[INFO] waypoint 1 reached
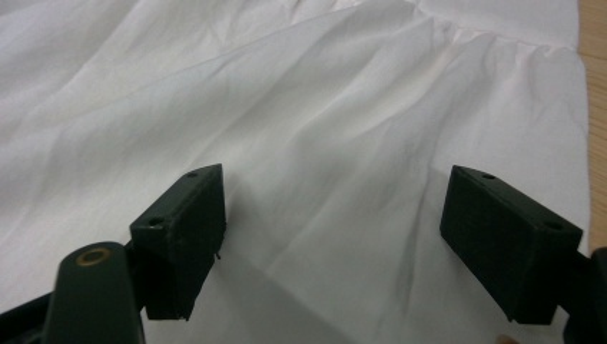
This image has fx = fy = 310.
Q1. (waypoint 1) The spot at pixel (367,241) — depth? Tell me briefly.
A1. About 11.6 cm.

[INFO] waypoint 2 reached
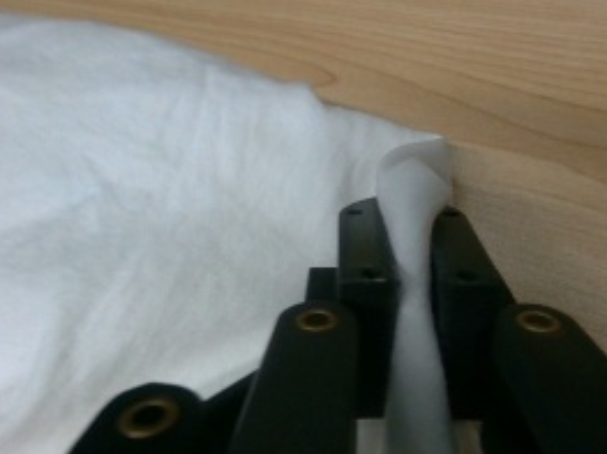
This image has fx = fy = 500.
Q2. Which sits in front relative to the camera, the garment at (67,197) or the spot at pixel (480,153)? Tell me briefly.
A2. The spot at pixel (480,153) is closest.

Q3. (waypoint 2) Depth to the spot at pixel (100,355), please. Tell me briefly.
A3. Roughly 11.4 cm from the viewpoint.

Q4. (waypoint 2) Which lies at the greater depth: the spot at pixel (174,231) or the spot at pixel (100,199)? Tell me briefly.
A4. Probably the spot at pixel (100,199).

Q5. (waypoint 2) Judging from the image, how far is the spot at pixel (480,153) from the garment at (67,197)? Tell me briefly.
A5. About 11.9 cm apart.

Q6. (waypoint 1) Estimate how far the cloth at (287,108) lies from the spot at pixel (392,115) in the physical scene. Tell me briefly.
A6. About 4.7 cm, straight-line.

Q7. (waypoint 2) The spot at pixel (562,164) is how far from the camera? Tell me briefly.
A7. 11.3 cm, roughly.

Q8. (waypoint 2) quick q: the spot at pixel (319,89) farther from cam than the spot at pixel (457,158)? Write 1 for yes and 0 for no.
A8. 1

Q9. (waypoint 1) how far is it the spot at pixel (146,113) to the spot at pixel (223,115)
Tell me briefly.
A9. About 3.2 cm apart.

